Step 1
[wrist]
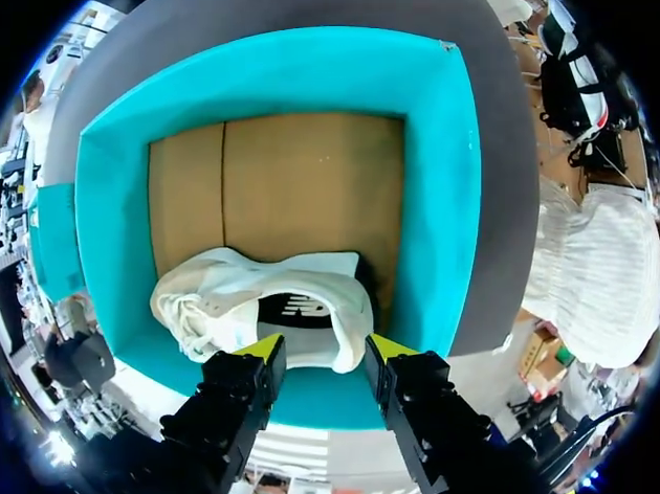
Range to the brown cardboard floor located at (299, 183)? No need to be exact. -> It's about 9 in away.
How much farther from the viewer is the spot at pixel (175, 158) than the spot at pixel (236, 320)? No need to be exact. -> Approximately 3 in.
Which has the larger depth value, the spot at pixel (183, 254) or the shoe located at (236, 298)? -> Looks like the spot at pixel (183, 254).
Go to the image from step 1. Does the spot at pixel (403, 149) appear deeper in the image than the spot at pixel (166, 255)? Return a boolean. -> False
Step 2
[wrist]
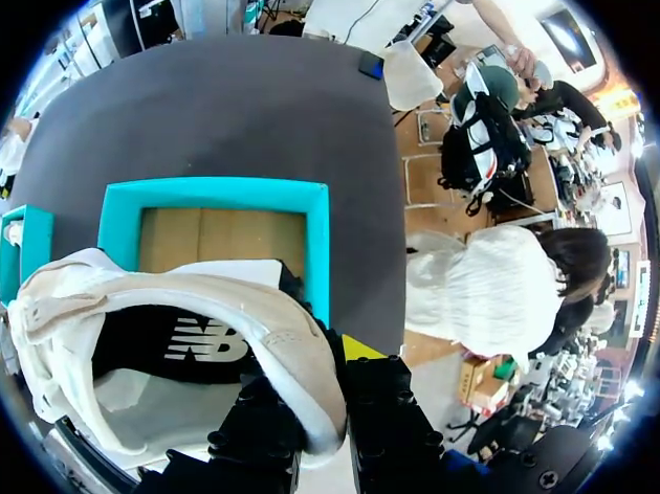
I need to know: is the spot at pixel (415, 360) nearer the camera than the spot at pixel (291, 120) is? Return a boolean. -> False
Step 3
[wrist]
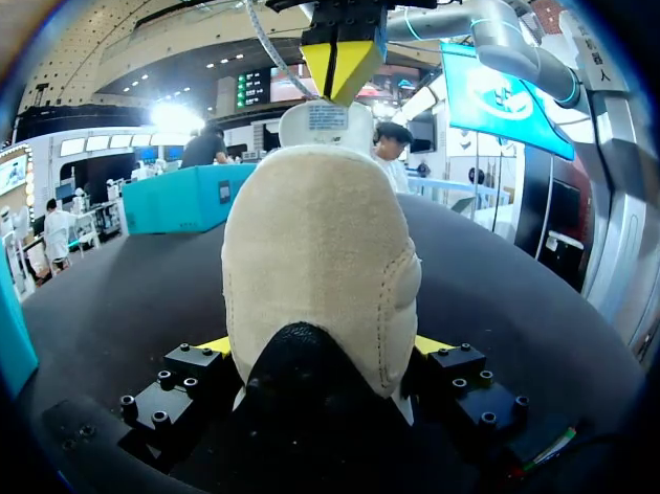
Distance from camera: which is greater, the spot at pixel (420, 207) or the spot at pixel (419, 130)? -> The spot at pixel (419, 130) is deeper.
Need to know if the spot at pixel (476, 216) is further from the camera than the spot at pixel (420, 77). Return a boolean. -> False
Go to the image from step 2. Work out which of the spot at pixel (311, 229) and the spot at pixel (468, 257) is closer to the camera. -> The spot at pixel (311, 229) is closer.
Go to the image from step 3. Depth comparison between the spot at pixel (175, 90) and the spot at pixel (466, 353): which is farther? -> The spot at pixel (175, 90).
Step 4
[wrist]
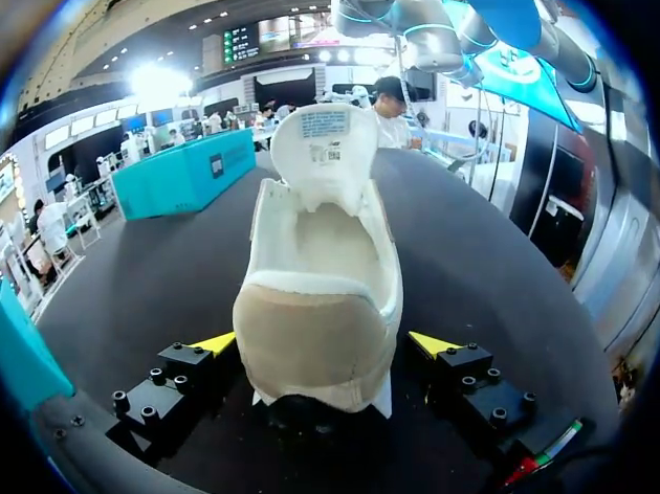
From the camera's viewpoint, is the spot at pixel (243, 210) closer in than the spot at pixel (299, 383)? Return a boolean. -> False
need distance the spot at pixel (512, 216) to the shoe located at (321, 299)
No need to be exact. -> About 86 in apart.
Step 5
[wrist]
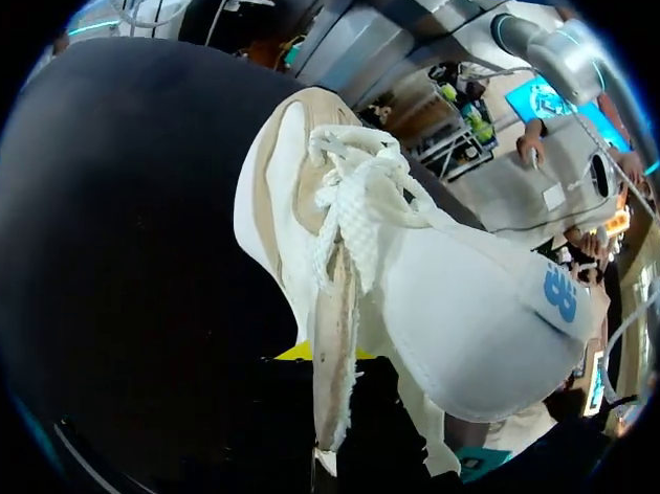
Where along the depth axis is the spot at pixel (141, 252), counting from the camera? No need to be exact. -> 6 in or so.
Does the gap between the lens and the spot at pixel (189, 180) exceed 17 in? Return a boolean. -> False
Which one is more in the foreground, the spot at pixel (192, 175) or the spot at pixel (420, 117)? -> It looks like the spot at pixel (192, 175) is nearer.
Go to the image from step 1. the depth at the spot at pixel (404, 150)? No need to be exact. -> The depth is 9 in.
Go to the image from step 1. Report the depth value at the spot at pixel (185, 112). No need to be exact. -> The camera is 7 in from the spot at pixel (185, 112).
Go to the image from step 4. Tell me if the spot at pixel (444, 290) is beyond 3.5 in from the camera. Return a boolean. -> True
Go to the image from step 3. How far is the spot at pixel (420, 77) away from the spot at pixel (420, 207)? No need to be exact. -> Roughly 236 in.
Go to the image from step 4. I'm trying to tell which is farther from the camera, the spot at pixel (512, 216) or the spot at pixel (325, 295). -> Looks like the spot at pixel (512, 216).
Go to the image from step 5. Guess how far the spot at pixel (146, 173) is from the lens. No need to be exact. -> It's about 6 in away.
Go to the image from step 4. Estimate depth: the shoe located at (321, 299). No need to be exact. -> Its depth is about 2 in.
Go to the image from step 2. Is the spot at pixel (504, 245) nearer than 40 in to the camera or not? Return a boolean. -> True
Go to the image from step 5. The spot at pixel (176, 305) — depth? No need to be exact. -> Roughly 6 in.
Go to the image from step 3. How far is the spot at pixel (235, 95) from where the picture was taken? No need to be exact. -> About 196 in.
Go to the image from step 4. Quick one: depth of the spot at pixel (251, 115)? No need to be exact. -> I'd estimate 189 in.
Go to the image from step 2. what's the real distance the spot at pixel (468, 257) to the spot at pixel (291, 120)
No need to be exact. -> 23 in
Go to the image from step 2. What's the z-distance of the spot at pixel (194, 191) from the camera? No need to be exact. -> It's roughly 11 in from the lens.
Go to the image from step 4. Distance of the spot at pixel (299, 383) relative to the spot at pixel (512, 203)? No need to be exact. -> Estimated: 84 in.
